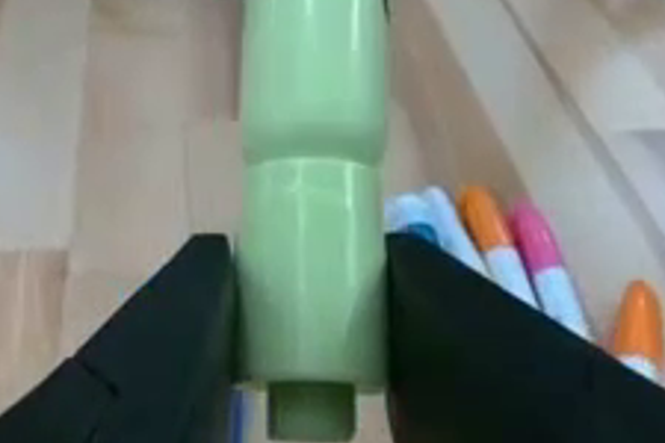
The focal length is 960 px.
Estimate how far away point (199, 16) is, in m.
0.490
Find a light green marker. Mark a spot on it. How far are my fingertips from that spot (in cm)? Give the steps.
Where the fingertips would meet: pixel (313, 285), depth ~ 11.0 cm
Light green marker: pixel (314, 93), depth ~ 10.2 cm
Ahead = object depth - fingertip depth = 10.2 - 11.0 = -0.8 cm
Right of the fingertips ~ -0.1 cm
Down from the fingertips ~ -2.2 cm
Total distance = sqrt(ahead**2 + right**2 + down**2) = sqrt((-0.8)**2 + (-0.1)**2 + (-2.2)**2) = 2.3 cm
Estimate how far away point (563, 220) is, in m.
0.364
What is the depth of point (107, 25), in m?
0.479
